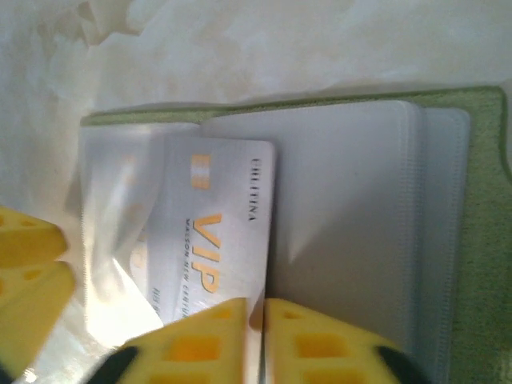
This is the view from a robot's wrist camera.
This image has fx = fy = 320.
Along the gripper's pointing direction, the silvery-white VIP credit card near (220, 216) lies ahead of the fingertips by 0.7 in.
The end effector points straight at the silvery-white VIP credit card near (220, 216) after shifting 0.5 in left and 0.9 in up.
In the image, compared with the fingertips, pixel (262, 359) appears lower.
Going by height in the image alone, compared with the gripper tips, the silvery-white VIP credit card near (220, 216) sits higher.
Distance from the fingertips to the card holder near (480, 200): 2.6 in.
